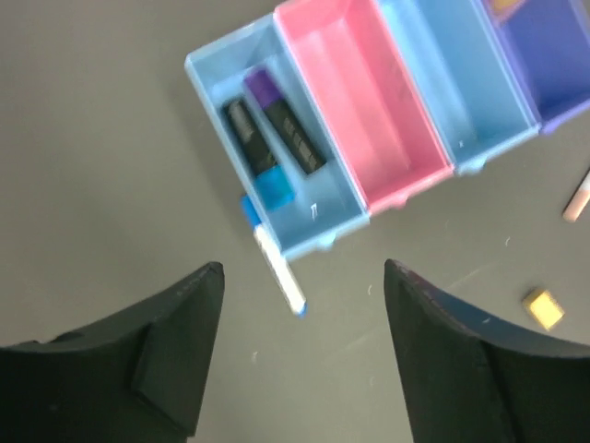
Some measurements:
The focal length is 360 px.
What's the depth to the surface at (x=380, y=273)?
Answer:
0.356 metres
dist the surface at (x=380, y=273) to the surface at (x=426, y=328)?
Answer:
0.266 metres
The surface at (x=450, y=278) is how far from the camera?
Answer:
0.361 metres
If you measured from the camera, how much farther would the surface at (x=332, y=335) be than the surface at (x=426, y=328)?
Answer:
0.261 metres
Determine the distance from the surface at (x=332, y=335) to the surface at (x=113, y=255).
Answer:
0.224 metres
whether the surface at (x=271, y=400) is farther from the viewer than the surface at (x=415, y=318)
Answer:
yes
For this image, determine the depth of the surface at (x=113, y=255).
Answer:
0.338 metres
